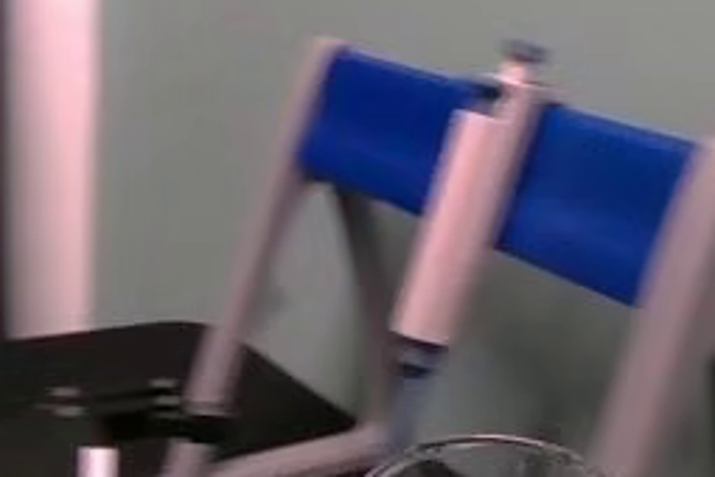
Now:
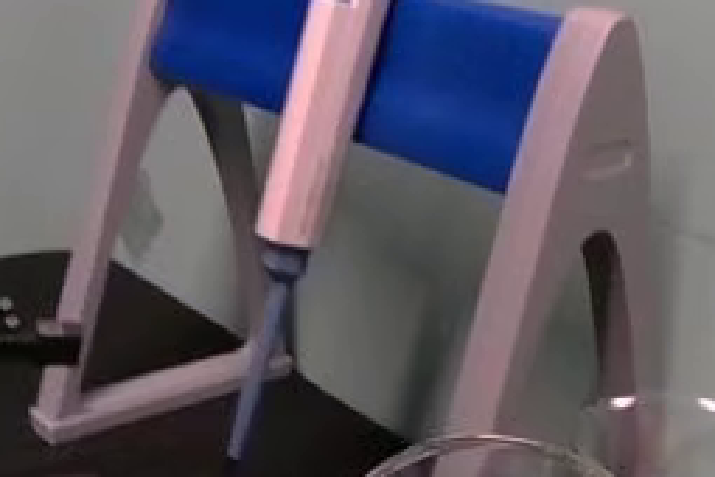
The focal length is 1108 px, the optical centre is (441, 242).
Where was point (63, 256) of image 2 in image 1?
[187, 331]
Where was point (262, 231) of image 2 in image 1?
[396, 325]
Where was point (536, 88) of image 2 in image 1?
[675, 211]
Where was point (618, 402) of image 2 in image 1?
out of view
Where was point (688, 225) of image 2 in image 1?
out of view
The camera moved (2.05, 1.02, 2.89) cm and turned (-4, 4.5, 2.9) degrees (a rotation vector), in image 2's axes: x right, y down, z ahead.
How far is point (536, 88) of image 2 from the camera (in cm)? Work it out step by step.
In image 1: (675, 211)
Lens distortion: small
With the camera's turn undone = (675, 211) rotated by (4, -4.5, -2.9) degrees = (582, 125)
Shift in x = 582 - 536 = 46 px
Pixels from centre = 582 - 441 = 141 px
Depth = (focal length · move right - pixels from centre · move ahead) / shift = (1108 · 2.05 - 141 · 2.89) / 46 = (2271.4 - 407.49) / 46 = 1863.91 / 46 = 40.5 cm
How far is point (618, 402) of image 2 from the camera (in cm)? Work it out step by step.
In image 1: out of view, so can't triangulate
Estimated depth ≈ 45.8 cm
